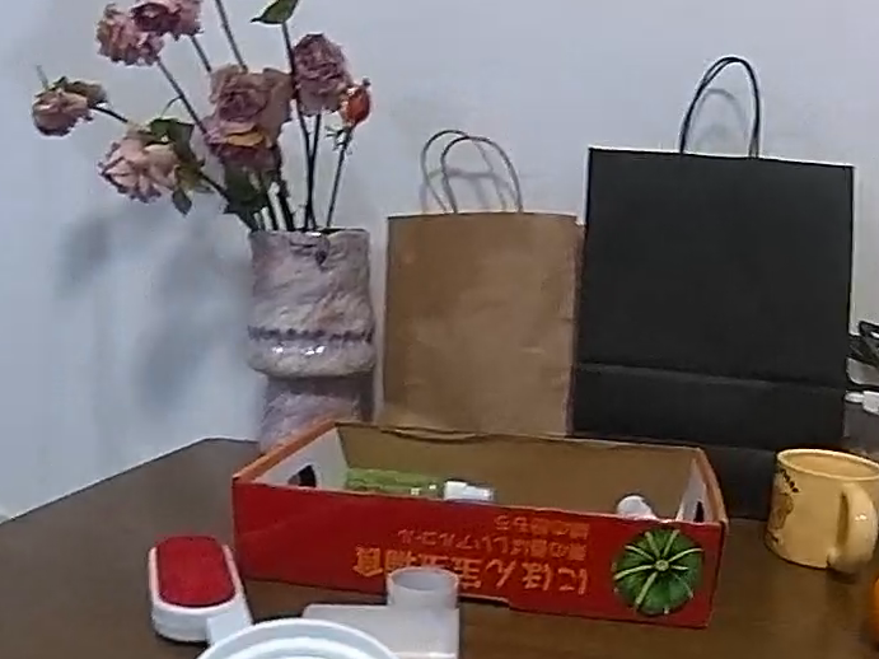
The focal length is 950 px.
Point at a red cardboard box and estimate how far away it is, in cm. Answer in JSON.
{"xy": [553, 546], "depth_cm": 58.1}
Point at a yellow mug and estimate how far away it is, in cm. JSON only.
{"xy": [830, 494], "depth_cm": 64.7}
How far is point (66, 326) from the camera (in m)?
1.21
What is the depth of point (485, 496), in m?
0.79
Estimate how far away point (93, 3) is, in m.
1.09
